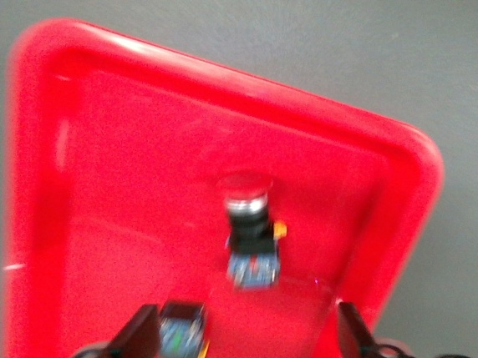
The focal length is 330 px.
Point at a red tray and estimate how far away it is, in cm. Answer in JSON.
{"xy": [127, 127], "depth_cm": 21.5}
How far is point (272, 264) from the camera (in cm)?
22.2
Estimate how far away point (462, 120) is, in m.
0.216
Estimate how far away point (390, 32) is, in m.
0.197
